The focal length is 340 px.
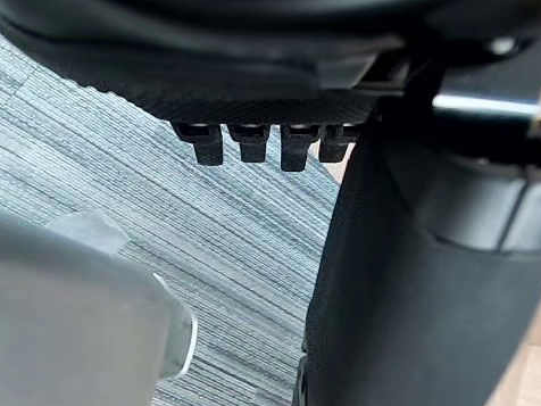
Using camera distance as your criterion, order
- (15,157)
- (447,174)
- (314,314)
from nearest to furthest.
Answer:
(447,174) < (314,314) < (15,157)

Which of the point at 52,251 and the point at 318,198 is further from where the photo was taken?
the point at 318,198

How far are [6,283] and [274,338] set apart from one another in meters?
0.485

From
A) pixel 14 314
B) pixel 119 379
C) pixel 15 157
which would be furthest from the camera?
pixel 15 157

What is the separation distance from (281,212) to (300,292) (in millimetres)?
142

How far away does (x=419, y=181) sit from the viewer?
0.145ft

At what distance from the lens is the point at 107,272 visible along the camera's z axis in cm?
12.4

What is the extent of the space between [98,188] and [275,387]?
0.400 meters

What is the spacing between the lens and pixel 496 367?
5.0 centimetres

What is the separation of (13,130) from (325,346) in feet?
1.691

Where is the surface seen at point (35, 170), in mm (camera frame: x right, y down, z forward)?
(-300, -42, 437)

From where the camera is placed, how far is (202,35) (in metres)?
0.044

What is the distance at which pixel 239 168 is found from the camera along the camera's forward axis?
0.556 m

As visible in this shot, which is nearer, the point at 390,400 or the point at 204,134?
the point at 390,400

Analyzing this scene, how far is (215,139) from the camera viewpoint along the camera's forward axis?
126 millimetres

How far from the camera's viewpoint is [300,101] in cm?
6.2

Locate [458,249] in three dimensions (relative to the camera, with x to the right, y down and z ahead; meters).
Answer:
(0.025, 0.006, 0.044)

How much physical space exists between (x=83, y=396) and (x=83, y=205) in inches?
15.51

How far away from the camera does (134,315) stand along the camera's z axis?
0.127 metres

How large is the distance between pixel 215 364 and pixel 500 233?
516mm

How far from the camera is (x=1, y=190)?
1.368ft

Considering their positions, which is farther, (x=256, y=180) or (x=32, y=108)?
(x=256, y=180)

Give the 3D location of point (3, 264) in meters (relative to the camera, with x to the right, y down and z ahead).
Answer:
(-0.079, 0.018, 0.099)
